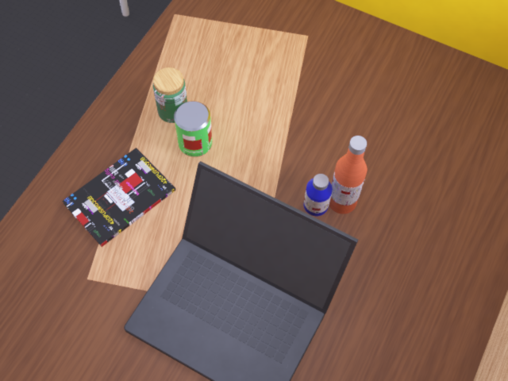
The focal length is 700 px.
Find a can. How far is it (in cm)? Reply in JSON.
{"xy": [194, 128], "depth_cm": 140.5}
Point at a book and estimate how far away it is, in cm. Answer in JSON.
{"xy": [118, 196], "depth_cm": 144.2}
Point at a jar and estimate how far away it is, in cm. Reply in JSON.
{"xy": [169, 92], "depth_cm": 143.8}
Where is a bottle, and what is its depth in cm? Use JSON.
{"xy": [348, 177], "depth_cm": 131.5}
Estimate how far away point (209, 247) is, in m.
1.375
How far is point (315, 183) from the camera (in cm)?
135.4
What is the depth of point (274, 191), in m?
1.465
